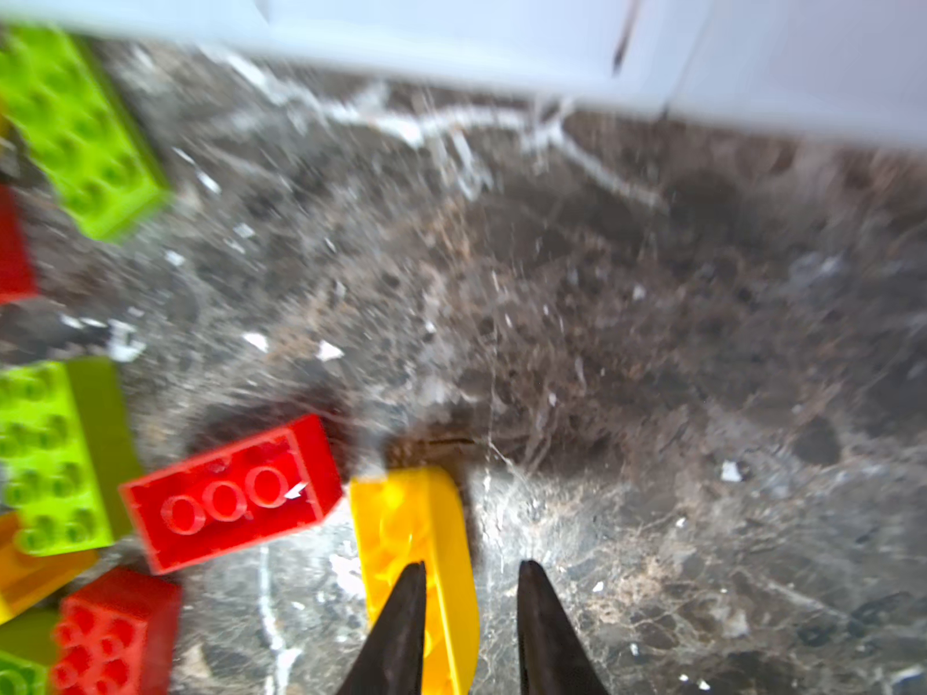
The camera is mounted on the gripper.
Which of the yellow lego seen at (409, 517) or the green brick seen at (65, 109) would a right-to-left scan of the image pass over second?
the green brick

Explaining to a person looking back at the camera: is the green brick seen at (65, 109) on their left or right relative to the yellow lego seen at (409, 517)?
right

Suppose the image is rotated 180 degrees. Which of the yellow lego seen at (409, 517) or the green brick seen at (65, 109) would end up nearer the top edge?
the yellow lego

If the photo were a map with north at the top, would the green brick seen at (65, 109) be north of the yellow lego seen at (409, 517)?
yes

